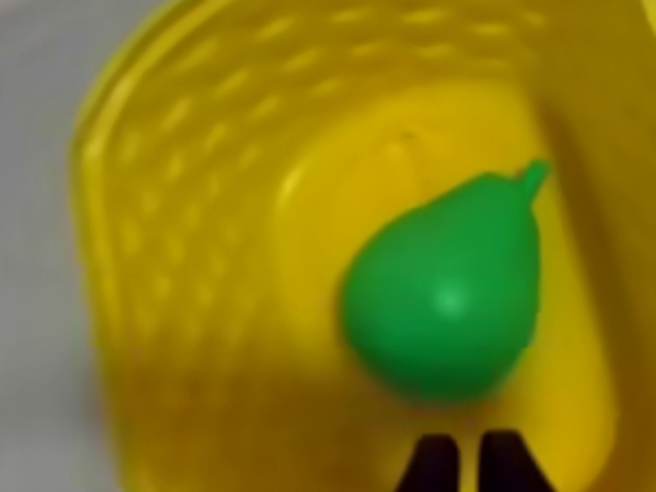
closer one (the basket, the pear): pear
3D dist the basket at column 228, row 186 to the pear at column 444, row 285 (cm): 10.8
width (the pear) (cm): 6.9
